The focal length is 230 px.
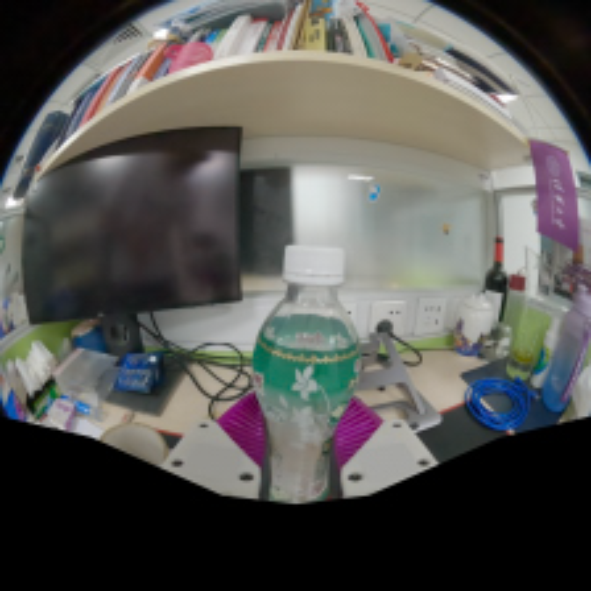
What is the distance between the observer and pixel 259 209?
43.2cm

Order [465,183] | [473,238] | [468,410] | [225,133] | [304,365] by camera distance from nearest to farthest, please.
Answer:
[304,365], [468,410], [225,133], [465,183], [473,238]

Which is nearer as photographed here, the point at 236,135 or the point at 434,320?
the point at 236,135

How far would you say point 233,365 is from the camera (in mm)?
436

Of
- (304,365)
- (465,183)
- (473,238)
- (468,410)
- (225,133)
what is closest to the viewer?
(304,365)

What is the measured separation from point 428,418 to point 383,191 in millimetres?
435

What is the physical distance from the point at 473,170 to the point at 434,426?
1.962ft

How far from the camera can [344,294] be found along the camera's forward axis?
1.496 ft

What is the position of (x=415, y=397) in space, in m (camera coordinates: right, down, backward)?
(0.185, 0.159, -0.297)

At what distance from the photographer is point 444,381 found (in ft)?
1.17

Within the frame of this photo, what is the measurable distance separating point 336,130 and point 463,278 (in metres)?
0.47

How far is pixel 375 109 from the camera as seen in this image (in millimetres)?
260

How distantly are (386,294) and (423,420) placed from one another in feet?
0.89

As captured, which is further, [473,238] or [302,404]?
[473,238]

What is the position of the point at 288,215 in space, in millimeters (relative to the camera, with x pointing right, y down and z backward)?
(-15, -157, -437)

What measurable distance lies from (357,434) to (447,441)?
256mm

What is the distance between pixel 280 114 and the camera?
11.55 inches

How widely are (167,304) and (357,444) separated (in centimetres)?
36.5

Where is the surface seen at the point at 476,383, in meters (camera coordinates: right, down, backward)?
(0.337, 0.167, -0.304)

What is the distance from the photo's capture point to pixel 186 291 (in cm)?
35.6

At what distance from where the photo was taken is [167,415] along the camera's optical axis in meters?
0.29

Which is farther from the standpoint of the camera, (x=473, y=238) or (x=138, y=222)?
(x=473, y=238)

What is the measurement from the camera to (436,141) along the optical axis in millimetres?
322
